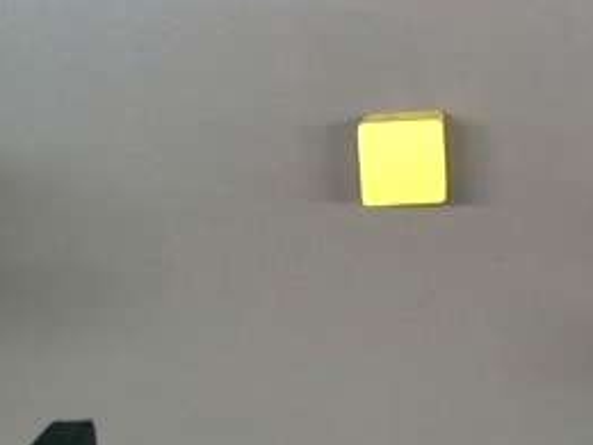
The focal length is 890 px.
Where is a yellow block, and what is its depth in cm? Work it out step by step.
Location: (402, 160)
Opposite edges: (357, 160), (451, 157)
Span in pixels = sqrt((451 - 357)^2 + (160 - 157)^2) = 94 px
Actual span ≈ 5.5 cm
Distance = focal length * actual span / span in pixels = 890 * 5.5 / 94 = 52.1 cm
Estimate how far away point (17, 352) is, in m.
0.596
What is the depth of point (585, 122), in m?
0.558
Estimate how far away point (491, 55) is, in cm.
55.5
